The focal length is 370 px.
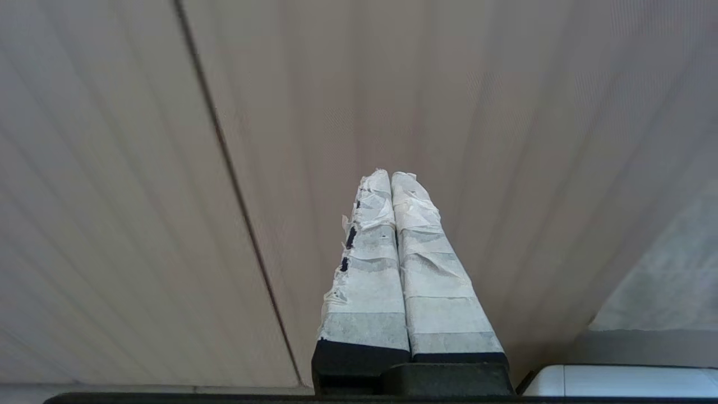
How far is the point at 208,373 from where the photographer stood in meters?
0.552

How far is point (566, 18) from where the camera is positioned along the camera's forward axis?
0.199 metres

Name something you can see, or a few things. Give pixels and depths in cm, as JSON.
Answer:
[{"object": "ribbed cabinet door", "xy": [113, 169], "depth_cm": 26.7}]

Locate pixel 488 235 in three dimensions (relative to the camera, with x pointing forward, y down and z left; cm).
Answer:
(33.1, 2.6, -11.8)

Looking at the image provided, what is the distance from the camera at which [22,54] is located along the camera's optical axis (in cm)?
20.6

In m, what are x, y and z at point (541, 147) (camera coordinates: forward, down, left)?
(0.261, -0.043, -0.131)

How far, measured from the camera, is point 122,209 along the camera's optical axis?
0.297 meters

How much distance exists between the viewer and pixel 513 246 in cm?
34.2

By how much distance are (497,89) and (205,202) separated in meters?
0.233

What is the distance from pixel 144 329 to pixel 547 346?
530 millimetres

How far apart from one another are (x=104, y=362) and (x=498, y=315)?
0.554m

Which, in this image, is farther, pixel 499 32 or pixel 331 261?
pixel 331 261

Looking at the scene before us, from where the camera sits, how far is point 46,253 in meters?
0.337

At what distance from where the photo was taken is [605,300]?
41.5cm

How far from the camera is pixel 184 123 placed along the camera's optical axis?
24.1 cm

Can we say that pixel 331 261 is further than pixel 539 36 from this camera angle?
Yes

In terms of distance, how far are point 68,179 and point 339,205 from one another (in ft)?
0.678

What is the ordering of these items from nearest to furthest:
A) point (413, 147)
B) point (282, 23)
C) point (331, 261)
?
1. point (282, 23)
2. point (413, 147)
3. point (331, 261)
